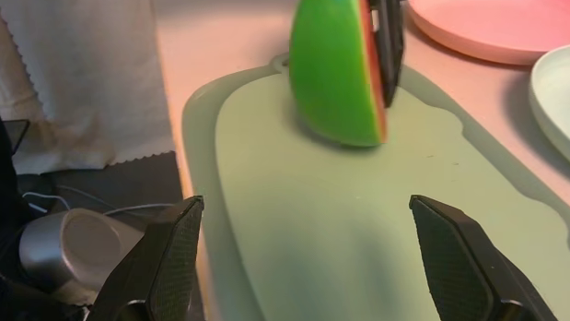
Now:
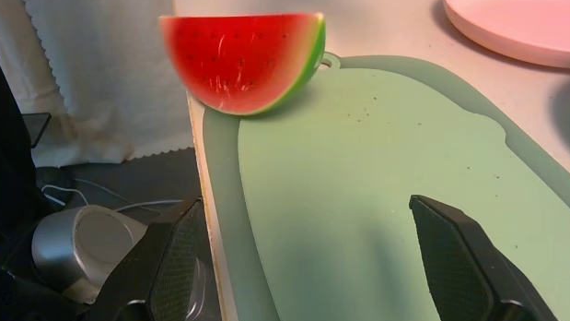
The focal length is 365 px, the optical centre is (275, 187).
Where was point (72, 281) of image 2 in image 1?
[61, 283]
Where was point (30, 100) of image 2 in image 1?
[8, 106]
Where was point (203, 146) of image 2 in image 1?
[183, 146]
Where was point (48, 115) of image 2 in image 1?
[26, 122]
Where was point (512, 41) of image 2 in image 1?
[469, 40]
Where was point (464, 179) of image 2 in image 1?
[425, 169]
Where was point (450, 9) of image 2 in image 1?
[413, 11]
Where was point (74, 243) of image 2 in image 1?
[62, 246]
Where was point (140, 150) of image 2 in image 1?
[122, 155]
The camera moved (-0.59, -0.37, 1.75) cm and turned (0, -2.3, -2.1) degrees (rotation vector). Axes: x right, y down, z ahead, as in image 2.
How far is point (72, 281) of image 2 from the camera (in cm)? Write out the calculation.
In image 1: (61, 283)
Lens distortion: small
With the camera's turn undone = (61, 283) rotated by (0, 2.3, 2.1) degrees = (77, 273)
Disparity in y = 273 − 281 = -8 px, too small to triangulate
Estimated depth ≈ 31.1 cm
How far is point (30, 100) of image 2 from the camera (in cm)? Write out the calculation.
In image 1: (8, 106)
Lens distortion: small
With the camera's turn undone = (8, 106) rotated by (0, 2.3, 2.1) degrees = (33, 99)
Disparity in x = 33 − 30 = 3 px, too small to triangulate
Estimated depth ≈ 108.2 cm
